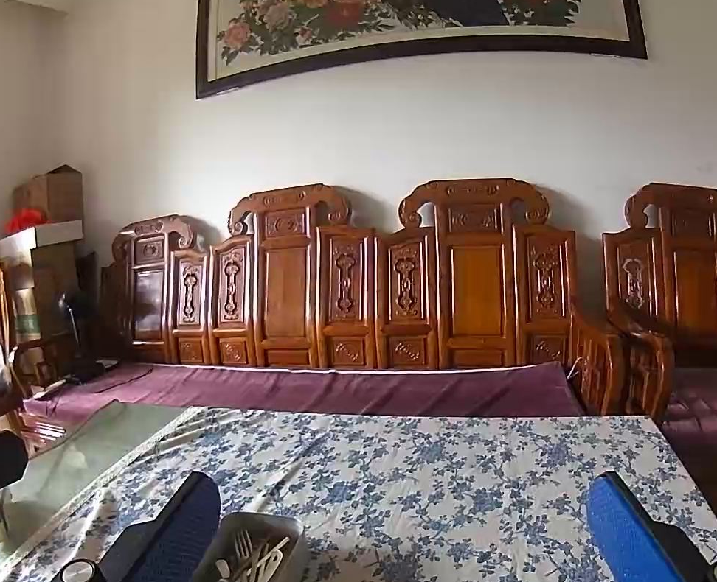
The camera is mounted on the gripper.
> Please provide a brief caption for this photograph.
Carved wooden seating stands behind a table covered with a floral cloth.
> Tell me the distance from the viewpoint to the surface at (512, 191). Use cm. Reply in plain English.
Depth: 147.6 cm.
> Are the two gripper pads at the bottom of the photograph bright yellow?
No, they are blue.
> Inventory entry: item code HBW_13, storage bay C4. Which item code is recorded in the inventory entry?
The recorded item code is HBW_13.
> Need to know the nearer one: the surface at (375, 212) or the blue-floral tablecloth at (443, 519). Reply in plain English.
Going with the blue-floral tablecloth at (443, 519).
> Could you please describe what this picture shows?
The picture shows a room with carved wooden seating covered in purple fabric, a framed floral picture on the wall, and a table with a patterned cloth on which a container of utensils rests.
